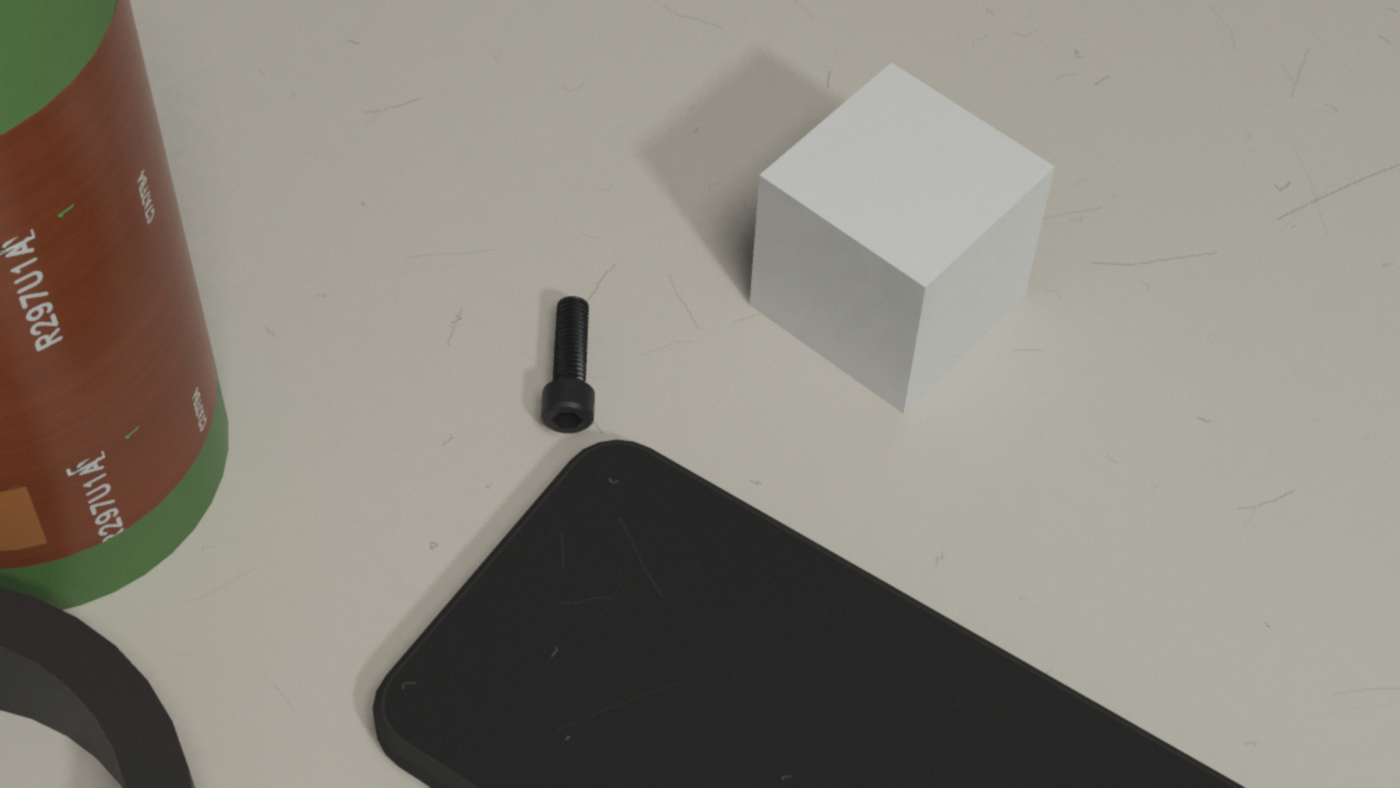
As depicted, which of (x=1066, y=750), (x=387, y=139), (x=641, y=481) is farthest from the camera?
(x=387, y=139)

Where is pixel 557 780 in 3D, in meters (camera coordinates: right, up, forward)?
(-0.022, -0.060, 0.359)

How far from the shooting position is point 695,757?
362 millimetres

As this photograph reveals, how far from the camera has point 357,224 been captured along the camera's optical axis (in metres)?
0.43

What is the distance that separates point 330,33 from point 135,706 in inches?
6.53

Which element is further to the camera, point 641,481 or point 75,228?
point 641,481

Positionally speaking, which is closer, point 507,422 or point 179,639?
point 179,639

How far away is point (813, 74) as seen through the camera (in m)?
0.46

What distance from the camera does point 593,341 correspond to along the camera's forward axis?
419mm

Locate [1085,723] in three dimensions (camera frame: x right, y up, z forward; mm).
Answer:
(61, -52, 367)

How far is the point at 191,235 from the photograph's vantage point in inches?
16.96

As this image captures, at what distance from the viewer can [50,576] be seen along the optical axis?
14.75 inches

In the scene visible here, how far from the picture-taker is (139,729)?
0.34 m

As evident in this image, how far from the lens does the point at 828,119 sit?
40.4 centimetres

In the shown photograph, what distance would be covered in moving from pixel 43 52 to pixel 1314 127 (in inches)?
10.20

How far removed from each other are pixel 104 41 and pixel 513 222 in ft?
0.44

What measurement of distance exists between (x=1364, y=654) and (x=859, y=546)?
0.281 feet

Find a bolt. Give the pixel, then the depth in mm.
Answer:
(569, 371), 406 mm
